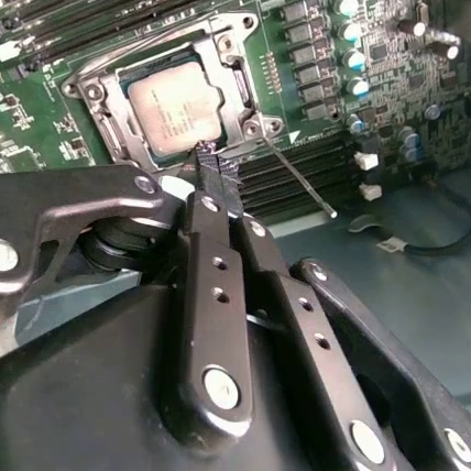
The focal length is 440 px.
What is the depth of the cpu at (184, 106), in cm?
22.5
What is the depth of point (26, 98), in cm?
22.7
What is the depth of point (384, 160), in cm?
24.6
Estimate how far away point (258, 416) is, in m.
0.07
